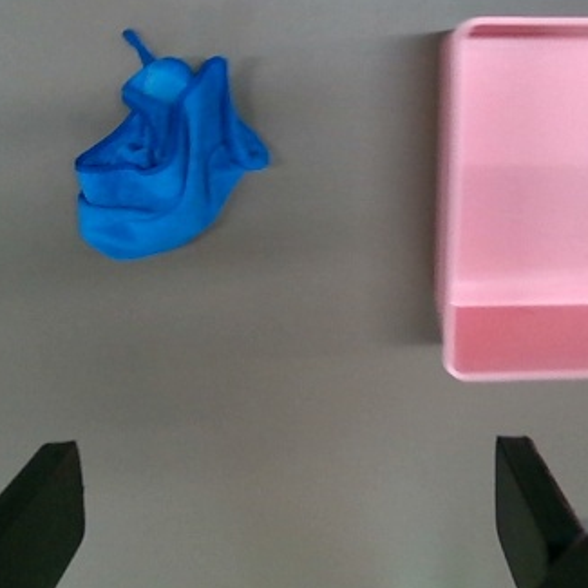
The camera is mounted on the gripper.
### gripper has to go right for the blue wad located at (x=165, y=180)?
nope

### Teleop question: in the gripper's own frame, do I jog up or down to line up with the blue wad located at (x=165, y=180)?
up

